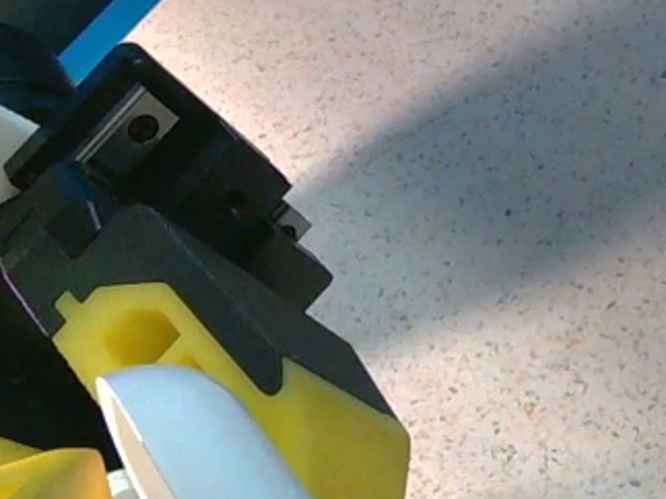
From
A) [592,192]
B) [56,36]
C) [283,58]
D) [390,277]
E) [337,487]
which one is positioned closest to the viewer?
[337,487]

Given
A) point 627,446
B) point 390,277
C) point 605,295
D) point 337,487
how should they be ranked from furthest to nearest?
1. point 390,277
2. point 605,295
3. point 627,446
4. point 337,487

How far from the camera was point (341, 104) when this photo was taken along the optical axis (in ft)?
1.630

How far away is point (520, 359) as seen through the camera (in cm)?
36.7

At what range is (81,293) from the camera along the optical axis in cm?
12.9

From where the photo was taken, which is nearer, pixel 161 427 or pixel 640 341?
pixel 161 427

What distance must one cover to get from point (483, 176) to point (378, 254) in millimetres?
70

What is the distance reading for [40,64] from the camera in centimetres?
21.6

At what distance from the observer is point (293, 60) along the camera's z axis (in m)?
0.537

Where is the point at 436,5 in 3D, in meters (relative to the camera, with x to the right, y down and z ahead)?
(0.065, -0.153, 0.494)

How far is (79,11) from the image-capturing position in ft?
2.320

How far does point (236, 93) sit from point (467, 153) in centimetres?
19.1

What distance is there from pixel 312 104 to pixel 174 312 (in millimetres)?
400

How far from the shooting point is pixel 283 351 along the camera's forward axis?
0.119 m

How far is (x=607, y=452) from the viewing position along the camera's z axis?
0.332 metres

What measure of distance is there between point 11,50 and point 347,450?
15.4 cm

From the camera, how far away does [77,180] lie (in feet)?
0.452

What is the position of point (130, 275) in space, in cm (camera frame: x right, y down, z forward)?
(-3.1, 0.4, 12.7)

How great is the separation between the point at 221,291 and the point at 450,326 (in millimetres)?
284

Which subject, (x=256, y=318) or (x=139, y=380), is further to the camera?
(x=256, y=318)

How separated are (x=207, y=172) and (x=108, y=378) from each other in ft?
0.214

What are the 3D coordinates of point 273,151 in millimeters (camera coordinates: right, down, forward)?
(-37, -62, 509)

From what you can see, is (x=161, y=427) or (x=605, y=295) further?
(x=605, y=295)
